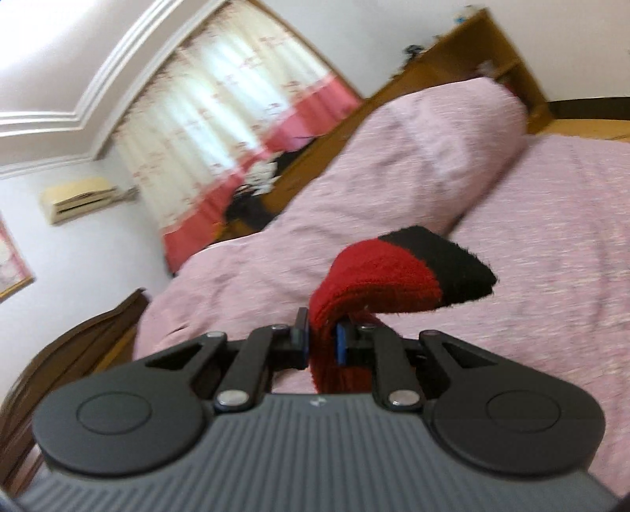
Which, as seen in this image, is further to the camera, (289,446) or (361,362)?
(361,362)

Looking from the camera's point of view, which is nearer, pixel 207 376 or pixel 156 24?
pixel 207 376

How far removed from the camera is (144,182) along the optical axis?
8.232 feet

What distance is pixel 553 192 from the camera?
1.054 ft

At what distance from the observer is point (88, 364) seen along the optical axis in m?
1.247

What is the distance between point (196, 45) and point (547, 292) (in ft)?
10.207

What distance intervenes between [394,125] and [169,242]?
249.0cm

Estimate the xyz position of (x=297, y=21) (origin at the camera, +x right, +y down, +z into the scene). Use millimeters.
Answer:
(-205, -2089, 2182)

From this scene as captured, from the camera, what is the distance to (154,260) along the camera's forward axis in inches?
97.28

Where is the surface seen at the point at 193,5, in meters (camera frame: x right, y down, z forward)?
(-1.122, -2.120, 1.780)

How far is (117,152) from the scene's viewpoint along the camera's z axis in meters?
2.548

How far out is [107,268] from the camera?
1921 mm

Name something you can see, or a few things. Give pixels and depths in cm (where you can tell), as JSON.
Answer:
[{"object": "air conditioner", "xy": [78, 197], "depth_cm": 181.2}, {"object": "black cuff", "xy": [453, 263]}, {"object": "curtained window", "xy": [236, 99]}, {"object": "wooden headboard", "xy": [491, 43], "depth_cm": 123.2}]

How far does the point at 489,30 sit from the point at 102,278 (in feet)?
10.406

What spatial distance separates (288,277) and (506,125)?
1.729 ft

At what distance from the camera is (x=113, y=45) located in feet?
5.201

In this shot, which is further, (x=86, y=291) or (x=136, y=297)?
(x=136, y=297)

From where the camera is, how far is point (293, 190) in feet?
7.411
